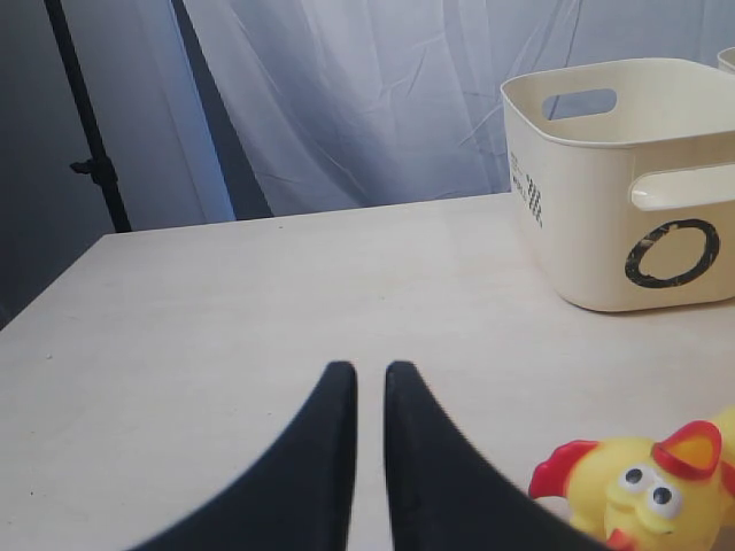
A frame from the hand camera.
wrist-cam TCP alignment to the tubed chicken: 0.111 m right; 0.103 m down
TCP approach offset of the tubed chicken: 0.083 m
